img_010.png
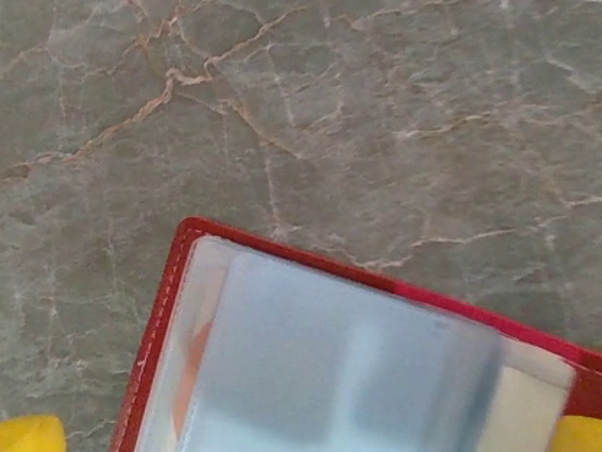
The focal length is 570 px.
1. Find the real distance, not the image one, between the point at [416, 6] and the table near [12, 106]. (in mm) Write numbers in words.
One hundred twenty-five millimetres.
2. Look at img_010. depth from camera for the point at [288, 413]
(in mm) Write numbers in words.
One hundred twenty-five millimetres.
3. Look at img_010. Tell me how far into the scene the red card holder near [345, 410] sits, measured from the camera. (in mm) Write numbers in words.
One hundred twenty millimetres.
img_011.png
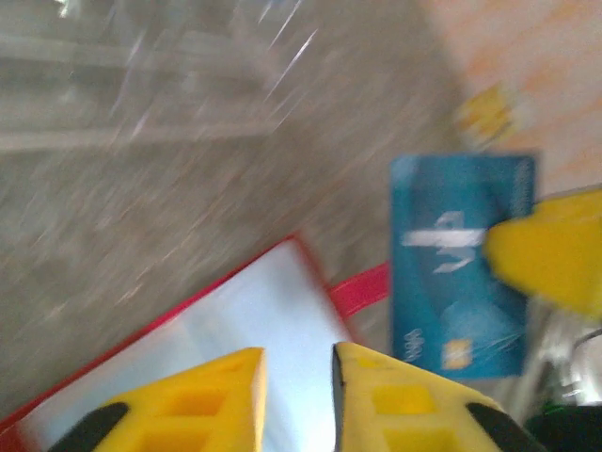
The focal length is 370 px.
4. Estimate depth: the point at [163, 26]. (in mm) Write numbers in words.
Two hundred seven millimetres.
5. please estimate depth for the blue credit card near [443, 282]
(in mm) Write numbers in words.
One hundred thirty-five millimetres.
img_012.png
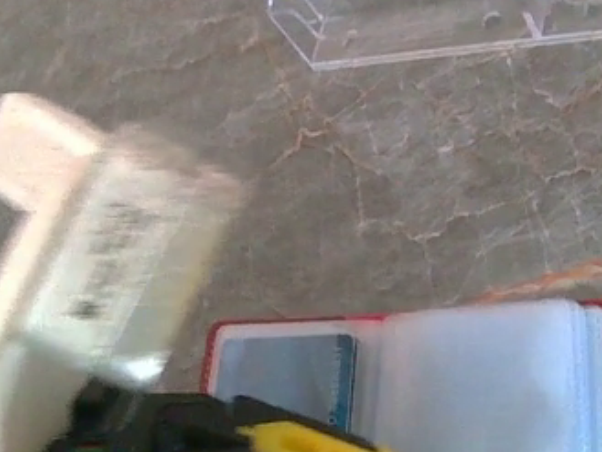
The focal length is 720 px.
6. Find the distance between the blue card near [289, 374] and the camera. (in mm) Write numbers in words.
Two hundred thirty-six millimetres.
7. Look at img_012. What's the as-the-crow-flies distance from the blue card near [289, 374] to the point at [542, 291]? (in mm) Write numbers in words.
Eighty-six millimetres.
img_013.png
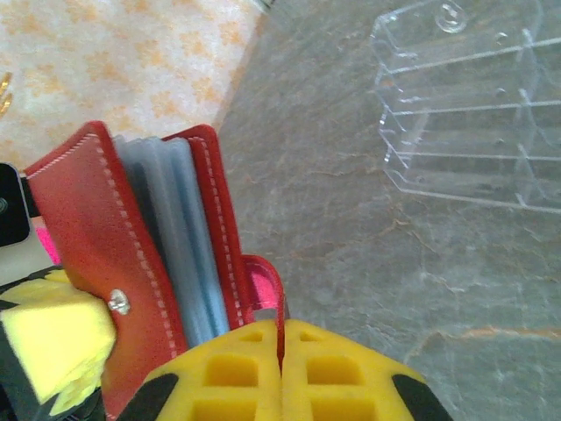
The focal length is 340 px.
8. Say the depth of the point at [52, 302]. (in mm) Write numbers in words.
One hundred twenty-one millimetres.
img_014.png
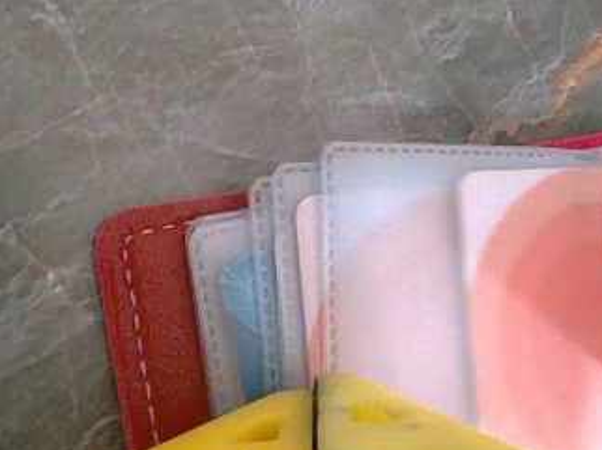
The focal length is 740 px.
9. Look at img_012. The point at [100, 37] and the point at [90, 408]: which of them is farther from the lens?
The point at [100, 37].
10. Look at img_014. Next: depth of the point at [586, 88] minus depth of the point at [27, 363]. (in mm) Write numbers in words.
Forty-seven millimetres.
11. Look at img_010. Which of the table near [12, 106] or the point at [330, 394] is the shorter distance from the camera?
The point at [330, 394].
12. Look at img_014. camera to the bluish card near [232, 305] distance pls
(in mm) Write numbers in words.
One hundred one millimetres.
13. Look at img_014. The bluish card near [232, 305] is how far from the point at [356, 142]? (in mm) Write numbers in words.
Thirty-two millimetres.
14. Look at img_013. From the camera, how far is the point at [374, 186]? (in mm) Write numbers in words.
Three hundred twenty-nine millimetres.
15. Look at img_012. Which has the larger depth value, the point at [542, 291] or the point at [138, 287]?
The point at [542, 291].
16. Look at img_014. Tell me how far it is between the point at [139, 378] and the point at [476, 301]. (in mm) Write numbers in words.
Forty-nine millimetres.
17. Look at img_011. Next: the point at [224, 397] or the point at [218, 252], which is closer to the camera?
The point at [224, 397].
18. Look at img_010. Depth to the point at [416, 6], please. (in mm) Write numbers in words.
One hundred thirty-six millimetres.
